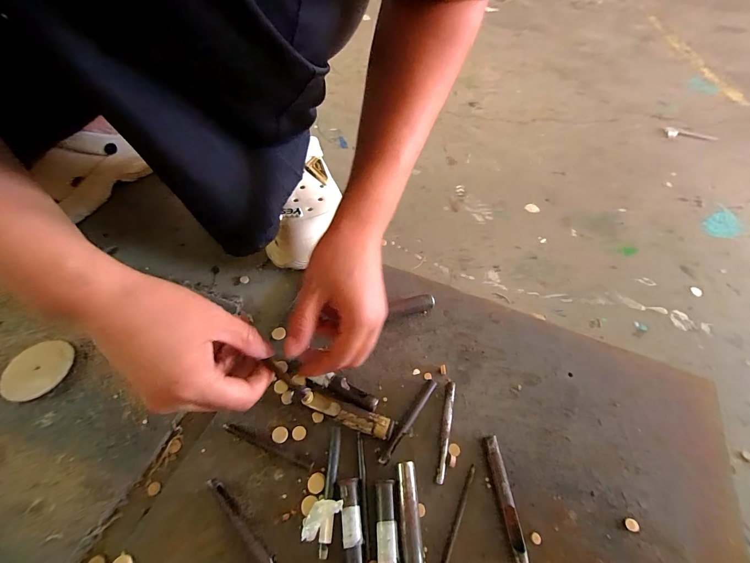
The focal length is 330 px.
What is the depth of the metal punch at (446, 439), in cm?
29.2
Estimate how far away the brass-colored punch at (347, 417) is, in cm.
29.2
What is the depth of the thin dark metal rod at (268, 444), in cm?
27.9
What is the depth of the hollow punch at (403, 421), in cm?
29.4
